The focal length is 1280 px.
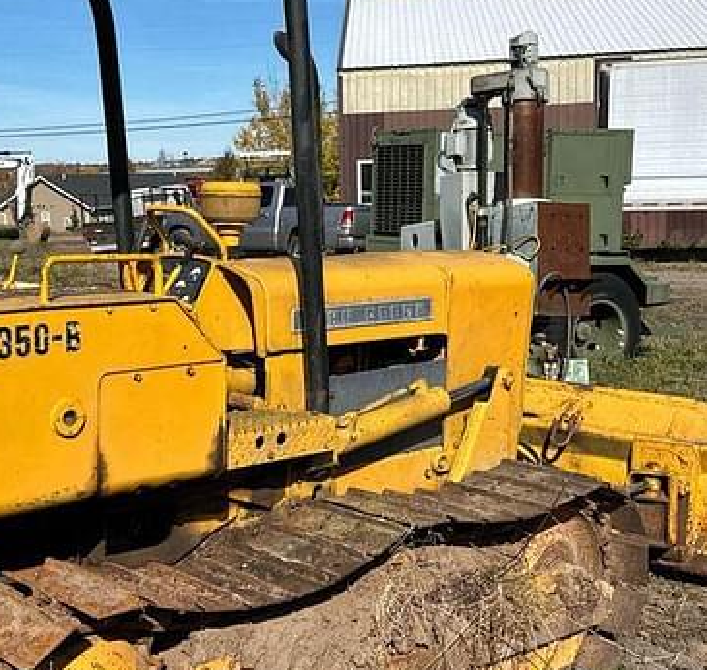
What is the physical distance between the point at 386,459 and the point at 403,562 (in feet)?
1.94

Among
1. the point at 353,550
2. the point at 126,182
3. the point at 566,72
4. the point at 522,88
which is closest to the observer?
the point at 353,550

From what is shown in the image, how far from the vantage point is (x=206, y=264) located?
4.72 m

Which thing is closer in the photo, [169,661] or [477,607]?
[169,661]

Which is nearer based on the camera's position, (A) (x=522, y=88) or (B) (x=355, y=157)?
(A) (x=522, y=88)

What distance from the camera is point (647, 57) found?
105 feet

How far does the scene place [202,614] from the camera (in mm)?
3815

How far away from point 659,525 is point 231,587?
2.97 m

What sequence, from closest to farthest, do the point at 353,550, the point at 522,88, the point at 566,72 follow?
the point at 353,550, the point at 522,88, the point at 566,72

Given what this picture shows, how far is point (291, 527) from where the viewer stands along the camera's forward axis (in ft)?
14.8

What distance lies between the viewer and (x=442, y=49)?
36.1 metres

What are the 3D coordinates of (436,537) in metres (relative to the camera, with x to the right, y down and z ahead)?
(0.31, 0.75, 4.78)

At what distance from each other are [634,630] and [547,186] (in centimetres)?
1192

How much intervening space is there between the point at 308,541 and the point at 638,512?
1.93 m

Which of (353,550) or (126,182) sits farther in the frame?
(126,182)

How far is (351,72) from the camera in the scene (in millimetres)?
36061

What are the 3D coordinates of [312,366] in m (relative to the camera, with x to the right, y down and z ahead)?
(-0.14, 0.11, 4.49)

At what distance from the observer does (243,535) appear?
14.7 feet

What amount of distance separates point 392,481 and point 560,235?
7.95 m

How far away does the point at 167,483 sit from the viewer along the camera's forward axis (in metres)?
3.98

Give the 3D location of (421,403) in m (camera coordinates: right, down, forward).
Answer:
(0.27, 0.27, 5.08)

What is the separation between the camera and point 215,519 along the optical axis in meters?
4.52

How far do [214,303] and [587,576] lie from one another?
2084 millimetres
